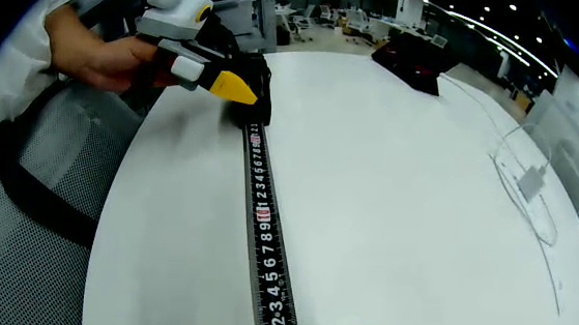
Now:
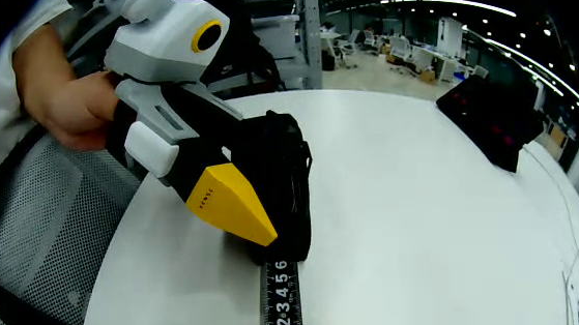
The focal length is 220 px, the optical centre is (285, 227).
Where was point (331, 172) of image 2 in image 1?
[287, 92]
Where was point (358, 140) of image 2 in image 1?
[305, 77]
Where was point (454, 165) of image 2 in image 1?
[379, 88]
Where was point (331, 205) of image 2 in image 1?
[289, 105]
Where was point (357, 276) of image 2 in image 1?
[309, 132]
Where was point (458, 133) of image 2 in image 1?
[388, 73]
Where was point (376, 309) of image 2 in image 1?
[324, 145]
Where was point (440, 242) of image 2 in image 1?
[364, 120]
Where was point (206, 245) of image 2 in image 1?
[210, 131]
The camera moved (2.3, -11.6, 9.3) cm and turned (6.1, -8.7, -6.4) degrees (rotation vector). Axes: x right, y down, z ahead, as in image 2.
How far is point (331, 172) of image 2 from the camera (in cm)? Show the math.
Match in image 1: (287, 92)
Lens distortion: too large to triangulate
Estimated depth: about 21.4 cm
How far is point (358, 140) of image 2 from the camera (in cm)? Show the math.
Match in image 1: (305, 77)
Lens distortion: too large to triangulate
Estimated depth: about 24.7 cm
